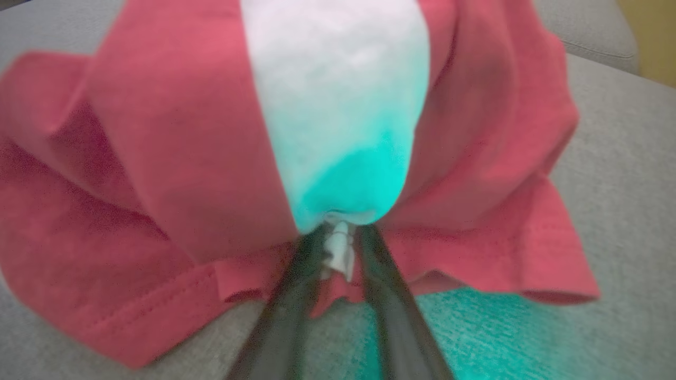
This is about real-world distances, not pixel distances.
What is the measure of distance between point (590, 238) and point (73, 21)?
0.381m

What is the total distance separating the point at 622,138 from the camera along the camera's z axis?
0.423ft

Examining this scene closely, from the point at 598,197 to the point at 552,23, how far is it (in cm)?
40.3

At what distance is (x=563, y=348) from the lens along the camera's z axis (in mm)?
75

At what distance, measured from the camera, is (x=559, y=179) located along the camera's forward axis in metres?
0.111

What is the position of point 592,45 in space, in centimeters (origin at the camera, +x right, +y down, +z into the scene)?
(35.5, -23.2, 34.2)

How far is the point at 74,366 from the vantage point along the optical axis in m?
0.077

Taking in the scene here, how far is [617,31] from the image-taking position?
0.350 m

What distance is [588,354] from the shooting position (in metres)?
0.075

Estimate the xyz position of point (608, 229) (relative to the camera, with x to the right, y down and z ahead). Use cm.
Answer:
(10.5, 0.7, 9.8)

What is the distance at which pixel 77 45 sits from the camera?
171 mm

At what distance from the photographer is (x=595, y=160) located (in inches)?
4.65

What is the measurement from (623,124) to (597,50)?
33.8 cm

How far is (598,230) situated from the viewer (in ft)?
0.319

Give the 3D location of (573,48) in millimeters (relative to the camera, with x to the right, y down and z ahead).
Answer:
(328, -227, 345)
